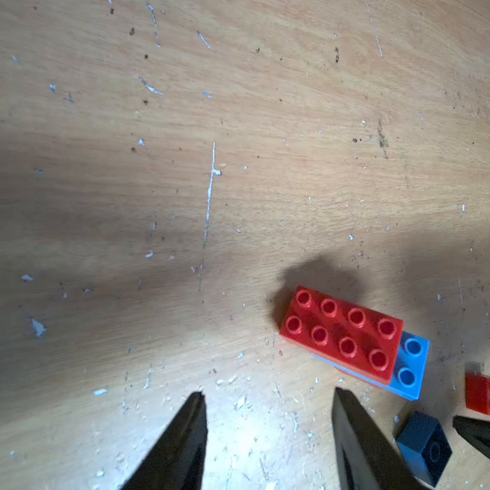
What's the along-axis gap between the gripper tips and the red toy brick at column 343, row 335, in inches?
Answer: 2.2 in more.
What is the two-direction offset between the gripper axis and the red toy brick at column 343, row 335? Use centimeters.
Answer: You'd move 4.4 cm to the right and 2.4 cm down.
